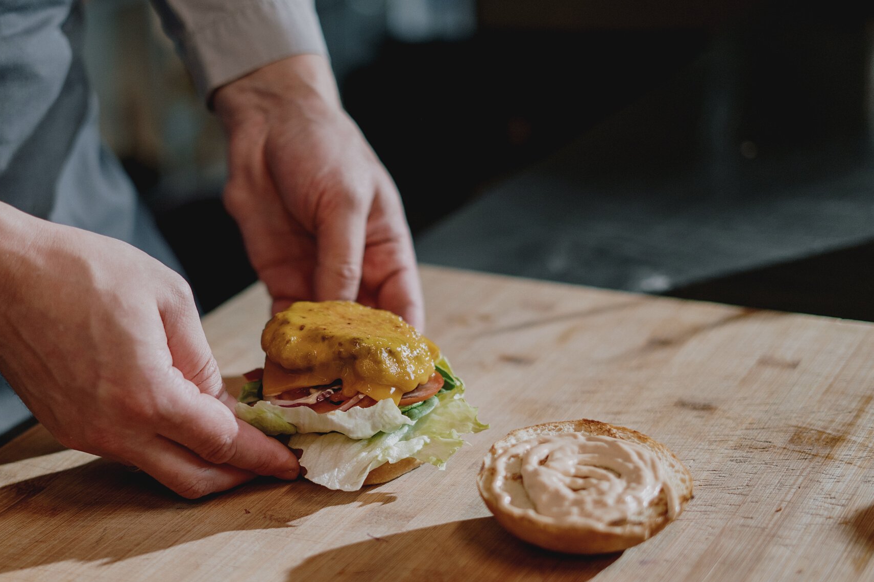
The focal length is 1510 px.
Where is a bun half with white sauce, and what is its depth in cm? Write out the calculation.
Pixel: (582, 485)
Endpoints: (478, 481), (692, 492)
Apparent span = √((692 - 478)² + (492 - 481)²) = 214 px
Real span ≈ 10.0 cm
Distance from the camera = focal length · real span / apparent span = 1510 · 10.0 / 214 = 70.6 cm
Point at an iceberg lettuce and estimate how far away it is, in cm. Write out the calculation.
Pixel: (388, 447)
Endpoints: (303, 467), (476, 419)
Apparent span = √((476 - 303)² + (467 - 419)²) = 180 px
Real span ≈ 9.2 cm
Distance from the camera = focal length · real span / apparent span = 1510 · 9.2 / 180 = 77.2 cm
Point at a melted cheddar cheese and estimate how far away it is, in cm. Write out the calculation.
Pixel: (343, 350)
Endpoints: (263, 343), (438, 357)
Apparent span = √((438 - 263)² + (357 - 343)²) = 176 px
Real span ≈ 9.1 cm
Distance from the camera = focal length · real span / apparent span = 1510 · 9.1 / 176 = 78.1 cm
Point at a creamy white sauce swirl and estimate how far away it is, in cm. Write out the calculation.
Pixel: (581, 477)
Endpoints: (495, 473), (670, 486)
Apparent span = √((670 - 495)² + (486 - 473)²) = 175 px
Real span ≈ 8.2 cm
Distance from the camera = focal length · real span / apparent span = 1510 · 8.2 / 175 = 70.8 cm
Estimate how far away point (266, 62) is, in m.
0.950
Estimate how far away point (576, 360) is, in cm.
88.4
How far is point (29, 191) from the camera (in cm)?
91.5
